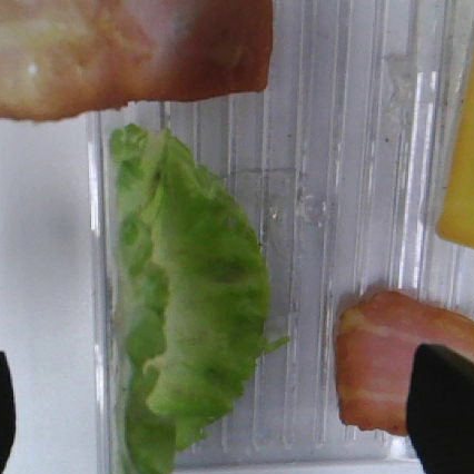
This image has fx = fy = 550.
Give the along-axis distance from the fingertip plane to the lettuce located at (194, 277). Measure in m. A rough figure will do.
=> approximately 0.06 metres
